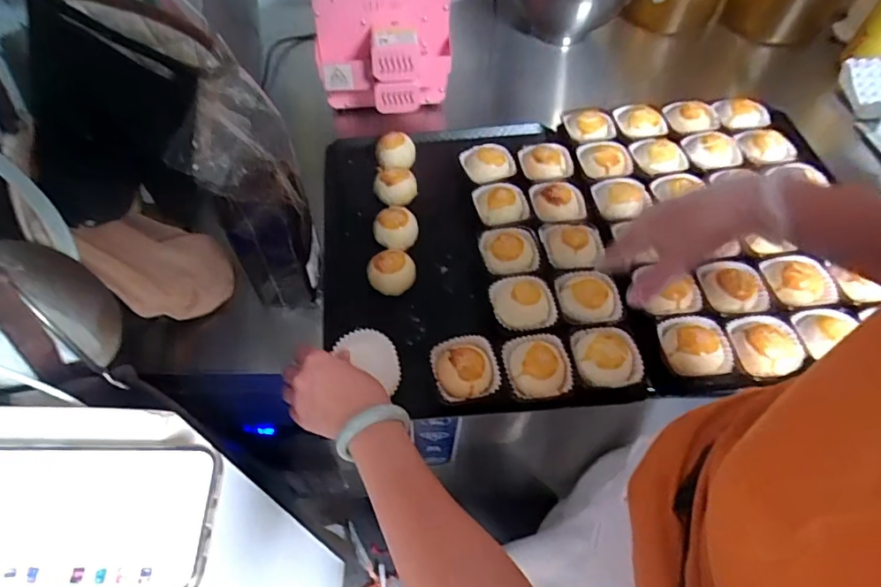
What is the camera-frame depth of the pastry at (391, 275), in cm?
63.4
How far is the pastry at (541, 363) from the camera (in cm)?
54.2
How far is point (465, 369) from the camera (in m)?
0.534
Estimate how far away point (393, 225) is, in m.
0.654
